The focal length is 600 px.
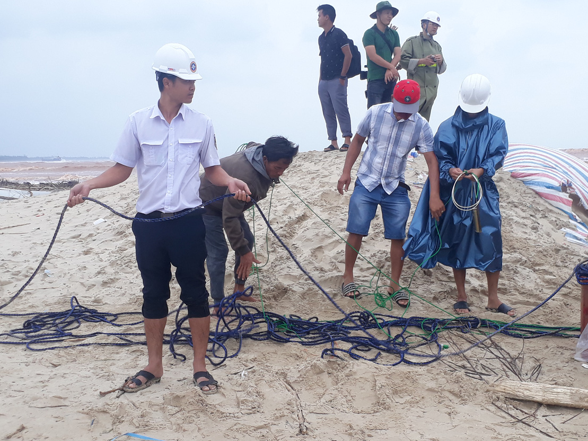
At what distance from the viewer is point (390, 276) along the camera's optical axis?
499cm

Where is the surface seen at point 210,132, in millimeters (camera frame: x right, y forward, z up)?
(-433, 3212, 461)

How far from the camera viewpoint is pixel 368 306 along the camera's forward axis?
16.1ft

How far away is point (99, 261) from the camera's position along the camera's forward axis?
6.47m

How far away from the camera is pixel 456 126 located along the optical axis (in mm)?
4622

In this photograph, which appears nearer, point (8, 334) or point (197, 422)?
point (197, 422)

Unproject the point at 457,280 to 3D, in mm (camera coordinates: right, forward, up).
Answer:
(1310, 4777, -478)

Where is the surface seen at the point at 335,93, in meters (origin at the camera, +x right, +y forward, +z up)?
(0.47, 6.82, 1.42)

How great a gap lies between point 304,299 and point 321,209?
1.59 meters

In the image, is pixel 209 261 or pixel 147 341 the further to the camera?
pixel 209 261

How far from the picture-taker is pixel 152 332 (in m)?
3.25

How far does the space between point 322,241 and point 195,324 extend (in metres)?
2.86

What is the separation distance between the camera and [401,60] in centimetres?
678

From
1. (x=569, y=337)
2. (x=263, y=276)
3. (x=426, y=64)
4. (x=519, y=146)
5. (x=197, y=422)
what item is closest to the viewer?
(x=197, y=422)

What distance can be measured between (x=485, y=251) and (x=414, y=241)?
22.7 inches

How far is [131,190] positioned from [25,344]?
6113mm

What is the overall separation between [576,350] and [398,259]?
158cm

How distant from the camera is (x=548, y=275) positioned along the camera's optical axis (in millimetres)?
5468

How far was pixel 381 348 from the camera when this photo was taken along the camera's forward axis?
3.83 meters

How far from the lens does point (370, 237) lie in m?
6.00

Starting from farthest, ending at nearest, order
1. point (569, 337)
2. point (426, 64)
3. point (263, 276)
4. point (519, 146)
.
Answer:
point (519, 146) → point (426, 64) → point (263, 276) → point (569, 337)

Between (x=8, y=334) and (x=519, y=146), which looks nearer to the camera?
(x=8, y=334)

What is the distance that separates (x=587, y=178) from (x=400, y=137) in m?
4.33
